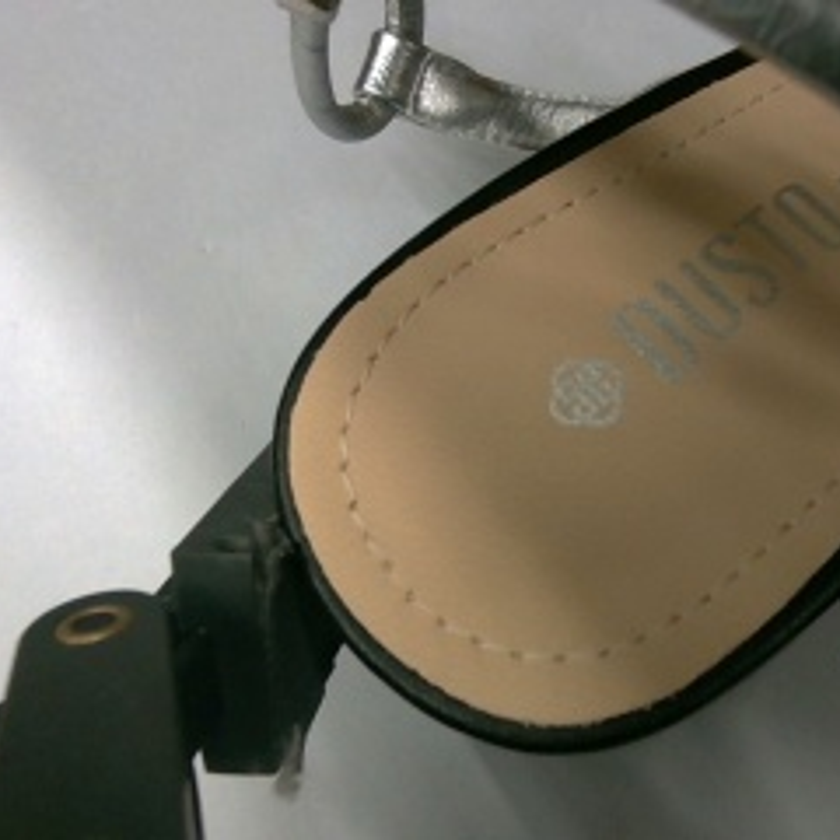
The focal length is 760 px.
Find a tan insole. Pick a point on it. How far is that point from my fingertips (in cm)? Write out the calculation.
Where the fingertips would meet: at (587, 463), depth ≈ 11.2 cm
Tan insole: at (628, 393), depth ≈ 7.5 cm
Ahead = object depth - fingertip depth = 7.5 - 11.2 = -3.7 cm
Right of the fingertips ≈ 0.1 cm
Down from the fingertips ≈ -0.9 cm
Straight-line distance = sqrt(ahead^2 + right^2 + down^2) = sqrt((-3.7)^2 + 0.1^2 + (-0.9)^2) = 3.8 cm
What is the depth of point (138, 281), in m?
0.14
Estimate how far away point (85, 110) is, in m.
0.15
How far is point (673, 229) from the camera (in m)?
0.08
